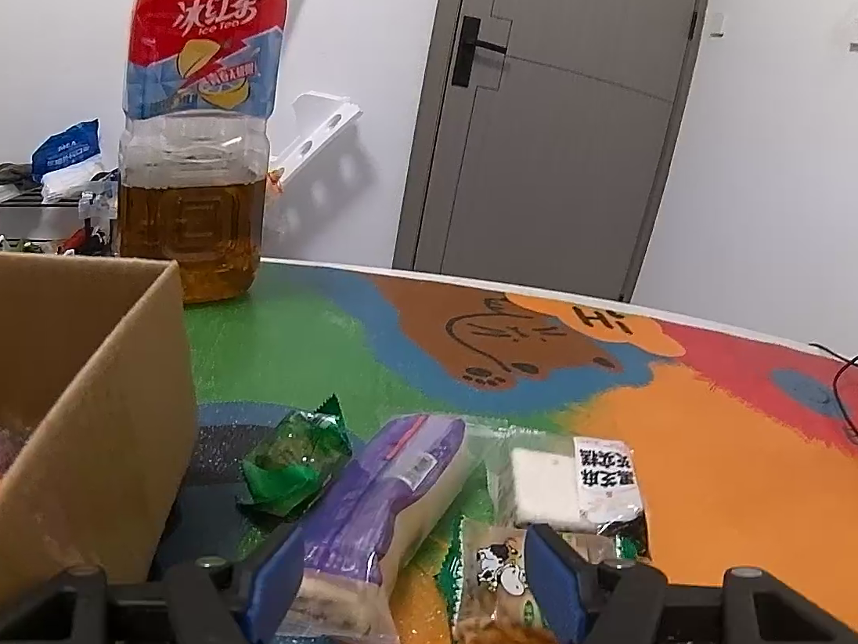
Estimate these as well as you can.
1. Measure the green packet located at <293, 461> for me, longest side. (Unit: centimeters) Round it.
I make the green packet located at <293, 461> about 6 centimeters.
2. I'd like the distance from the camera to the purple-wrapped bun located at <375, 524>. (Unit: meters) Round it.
Estimated at 0.19 meters.
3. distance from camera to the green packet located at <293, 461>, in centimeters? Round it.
That's 22 centimeters.
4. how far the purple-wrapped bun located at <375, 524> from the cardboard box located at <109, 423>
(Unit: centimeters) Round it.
Approximately 9 centimeters.
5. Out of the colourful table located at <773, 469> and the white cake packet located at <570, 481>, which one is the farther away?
The colourful table is the farther one.
